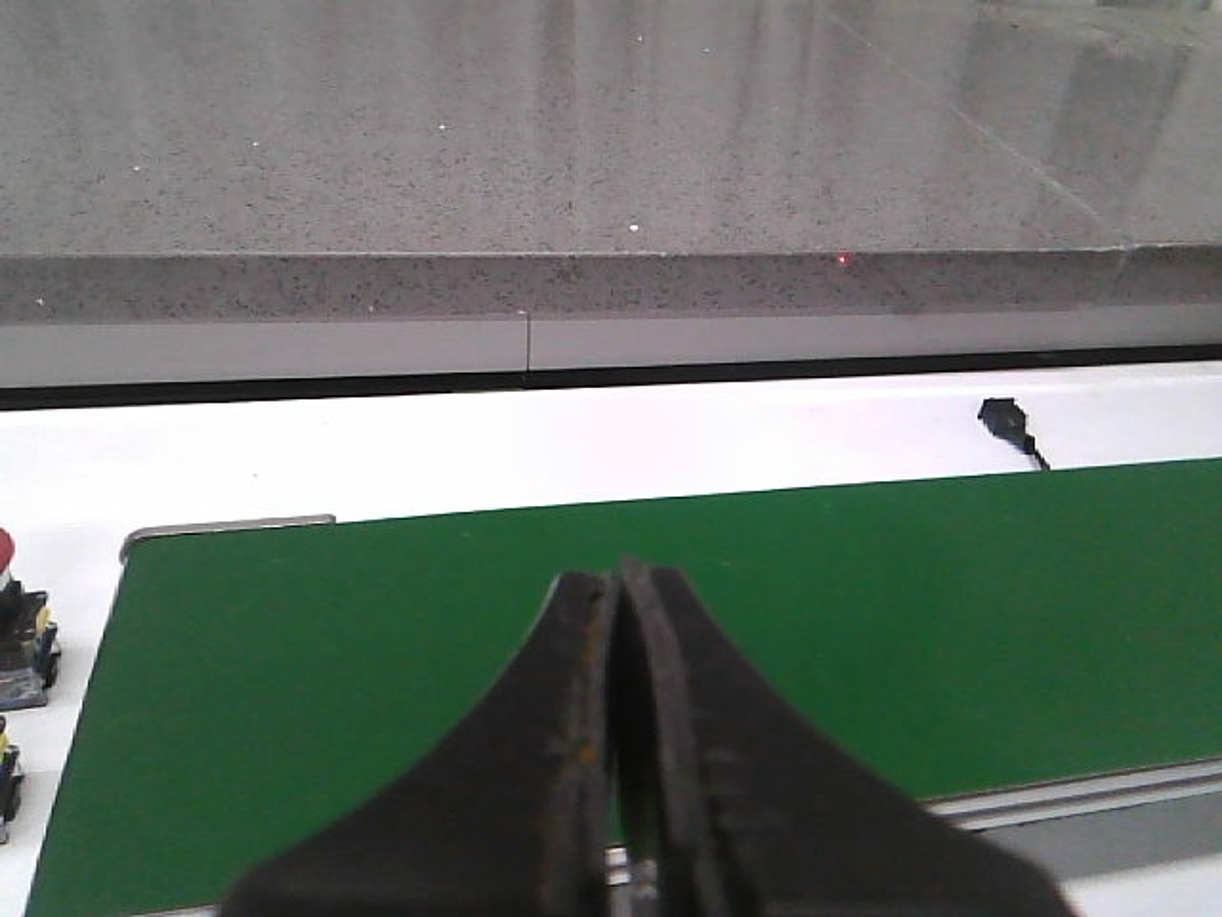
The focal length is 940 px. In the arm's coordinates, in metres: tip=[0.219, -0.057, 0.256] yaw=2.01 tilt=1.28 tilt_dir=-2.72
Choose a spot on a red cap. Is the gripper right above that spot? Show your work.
Red cap: pixel (4, 553)
Spot straight below the gripper: below the picture
Error right in the picture ≈ -0.212 m
Error up in the picture ≈ 0.180 m
Picture right, in the arm's axes = (cos(yaw), sin(yaw)) = (cos(2.01), sin(2.01)) = (-0.425, 0.905)
Picture up, in the arm's axes = (-sin(yaw), cos(yaw)) = (-0.905, -0.425)
Move = error right · picture right + error up · picture up = -0.212 · (-0.425, 0.905) + 0.180 · (-0.905, -0.425) = (-0.073, -0.268) m
Goal = tip + move = (0.219, -0.057) + (-0.073, -0.268) = (0.146, -0.325) m
Distance to move = √((-0.073)² + (-0.268)²) = 0.278 m
Lined up (within 0.02 m)? 0.278 ≥ 0.02, so no
